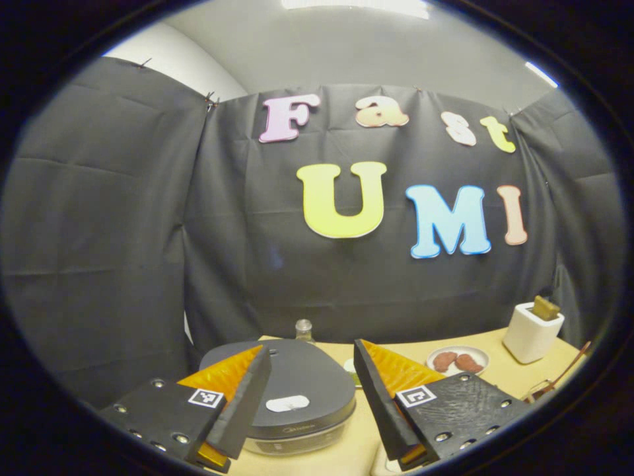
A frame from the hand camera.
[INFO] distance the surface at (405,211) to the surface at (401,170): 19 centimeters
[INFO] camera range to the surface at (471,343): 49 centimeters
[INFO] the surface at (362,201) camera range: 76 centimeters
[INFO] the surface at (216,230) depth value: 80 centimeters
